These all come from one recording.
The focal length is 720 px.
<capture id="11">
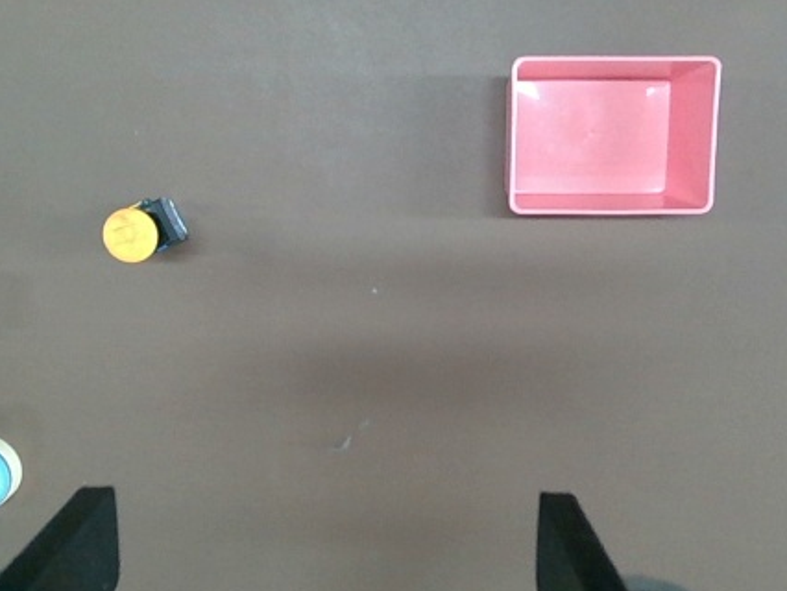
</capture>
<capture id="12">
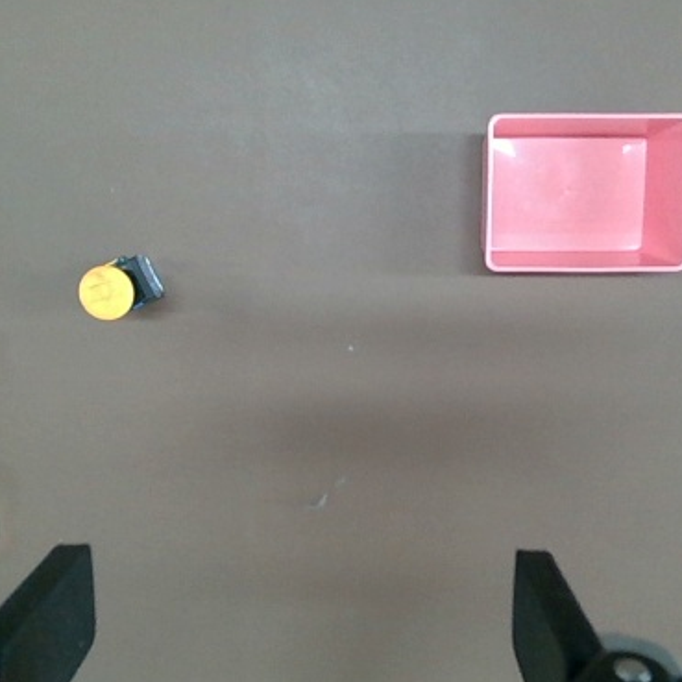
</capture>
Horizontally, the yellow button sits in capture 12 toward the left.
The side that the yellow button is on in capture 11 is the left.
